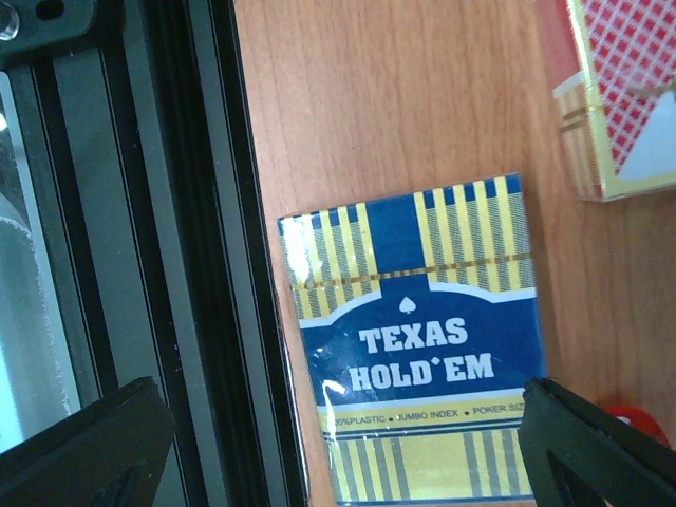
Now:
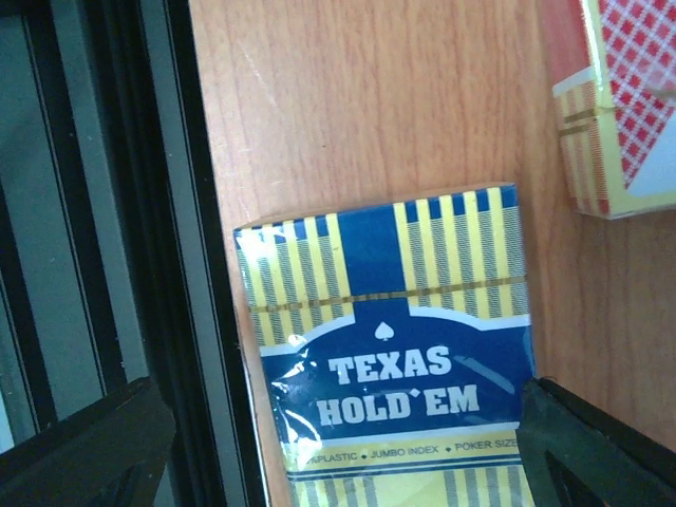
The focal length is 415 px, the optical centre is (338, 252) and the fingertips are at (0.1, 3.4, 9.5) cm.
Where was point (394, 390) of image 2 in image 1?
[417, 359]
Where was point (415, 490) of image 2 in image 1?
[437, 451]
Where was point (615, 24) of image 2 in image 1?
[600, 35]
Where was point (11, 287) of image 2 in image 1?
[83, 278]
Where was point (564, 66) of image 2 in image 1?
[560, 72]
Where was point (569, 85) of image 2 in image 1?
[565, 87]
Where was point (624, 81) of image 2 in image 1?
[611, 83]
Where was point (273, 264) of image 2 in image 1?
[311, 247]
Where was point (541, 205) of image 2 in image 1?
[546, 194]
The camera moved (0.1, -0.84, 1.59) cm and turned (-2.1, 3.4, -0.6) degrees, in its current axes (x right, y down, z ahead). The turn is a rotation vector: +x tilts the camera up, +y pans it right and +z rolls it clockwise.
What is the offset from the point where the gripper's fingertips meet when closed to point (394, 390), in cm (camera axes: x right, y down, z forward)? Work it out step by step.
Same point in image 1: (417, 359)
Lens distortion: small
Corrected for the turn = (417, 359) rotated by (2.1, -3.4, 0.6) degrees = (390, 343)
Disparity in y = 343 - 390 = -47 px
Pixels from centre = 343 - 252 = 91 px
Depth = (focal length · move down - pixels from centre · move ahead) / disparity = (415 · (-0.84) - 91 · 1.59) / (-47) = (-348.6 - 144.69) / (-47) = -493.29 / (-47) = 10.5 cm
Right of the camera = (x - centre x) · depth / focal length = (394 - 338) · 10.5 / 415 = 1.4 cm
Down from the camera = (y - centre y) · depth / focal length = (390 - 252) · 10.5 / 415 = 3.5 cm
Offset = (right, down, depth) - fingertips = (1.4, 3.5, 10.5) - (0.1, 3.4, 9.5) = (1.3, 0.1, 1.0) cm
Between the fingers? maybe
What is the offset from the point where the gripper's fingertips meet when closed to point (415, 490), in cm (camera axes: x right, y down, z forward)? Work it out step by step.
Same point in image 1: (437, 451)
Lens distortion: small
Corrected for the turn = (437, 451) rotated by (2.1, -3.4, 0.6) degrees = (408, 431)
Disparity in y = 431 - 490 = -59 px
Pixels from centre = 431 - 252 = 179 px
Depth = (focal length · move down - pixels from centre · move ahead) / disparity = (415 · (-0.84) - 179 · 1.59) / (-59) = (-348.6 - 284.61) / (-59) = -633.21 / (-59) = 10.7 cm
Right of the camera = (x - centre x) · depth / focal length = (415 - 338) · 10.7 / 415 = 2.0 cm
Down from the camera = (y - centre y) · depth / focal length = (490 - 252) · 10.7 / 415 = 6.1 cm
Offset = (right, down, depth) - fingertips = (2.0, 6.1, 10.7) - (0.1, 3.4, 9.5) = (1.9, 2.7, 1.2) cm
Between the fingers? no
